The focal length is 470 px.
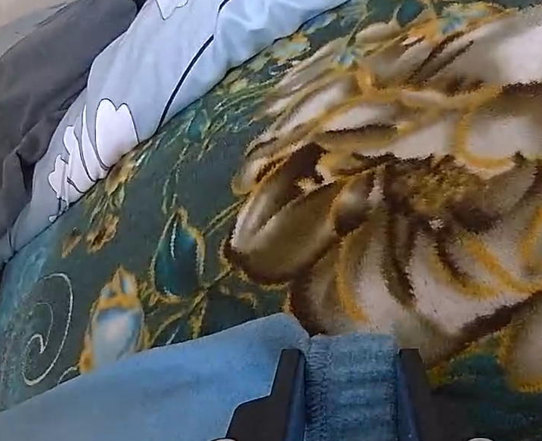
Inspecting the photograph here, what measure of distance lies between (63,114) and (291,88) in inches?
9.96

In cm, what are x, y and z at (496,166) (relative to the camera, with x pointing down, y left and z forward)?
(-1.8, -7.1, 13.5)

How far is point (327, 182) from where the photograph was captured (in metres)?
0.180

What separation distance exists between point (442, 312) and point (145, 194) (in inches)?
8.18

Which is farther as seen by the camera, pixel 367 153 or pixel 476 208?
pixel 367 153

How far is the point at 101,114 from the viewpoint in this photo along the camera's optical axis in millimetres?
320

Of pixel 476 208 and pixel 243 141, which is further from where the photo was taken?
pixel 243 141

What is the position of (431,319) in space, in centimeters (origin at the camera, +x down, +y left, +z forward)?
(2.8, -4.4, 12.2)

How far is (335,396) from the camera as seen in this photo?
0.366 feet

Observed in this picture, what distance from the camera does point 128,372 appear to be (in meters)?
0.182

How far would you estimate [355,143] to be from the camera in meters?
0.183

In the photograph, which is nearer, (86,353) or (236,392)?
(236,392)

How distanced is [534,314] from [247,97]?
0.207 meters

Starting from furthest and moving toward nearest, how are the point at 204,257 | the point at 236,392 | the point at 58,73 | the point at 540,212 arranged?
the point at 58,73
the point at 204,257
the point at 236,392
the point at 540,212

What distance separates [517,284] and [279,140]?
136mm

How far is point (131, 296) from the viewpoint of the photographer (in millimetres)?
233

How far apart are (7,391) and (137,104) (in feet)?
0.754

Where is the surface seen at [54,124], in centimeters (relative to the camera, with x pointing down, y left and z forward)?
(-8.9, 20.2, 39.0)

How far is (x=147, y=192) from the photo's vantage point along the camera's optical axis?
281mm

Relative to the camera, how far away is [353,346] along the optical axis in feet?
0.393

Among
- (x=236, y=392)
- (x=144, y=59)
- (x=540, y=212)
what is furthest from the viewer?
(x=144, y=59)

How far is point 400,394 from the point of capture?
0.098 meters

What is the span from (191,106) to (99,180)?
0.106 metres
